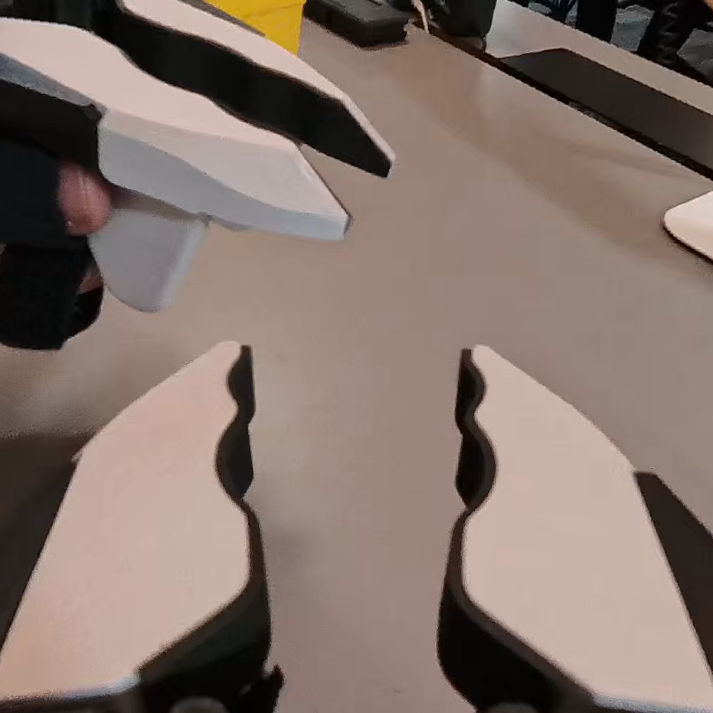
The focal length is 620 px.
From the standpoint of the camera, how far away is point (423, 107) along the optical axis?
51.9 centimetres

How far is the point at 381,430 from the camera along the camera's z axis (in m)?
0.266

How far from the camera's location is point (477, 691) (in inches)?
2.89

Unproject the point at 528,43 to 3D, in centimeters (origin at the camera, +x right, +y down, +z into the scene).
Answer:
(18.2, -32.7, 66.5)

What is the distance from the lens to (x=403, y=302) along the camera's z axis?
1.091 feet

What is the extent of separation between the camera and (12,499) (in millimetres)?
228

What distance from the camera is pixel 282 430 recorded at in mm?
262

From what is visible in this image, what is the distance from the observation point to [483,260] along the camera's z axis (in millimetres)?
368

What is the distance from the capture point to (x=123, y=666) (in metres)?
0.063

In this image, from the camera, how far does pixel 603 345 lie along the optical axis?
0.321 metres
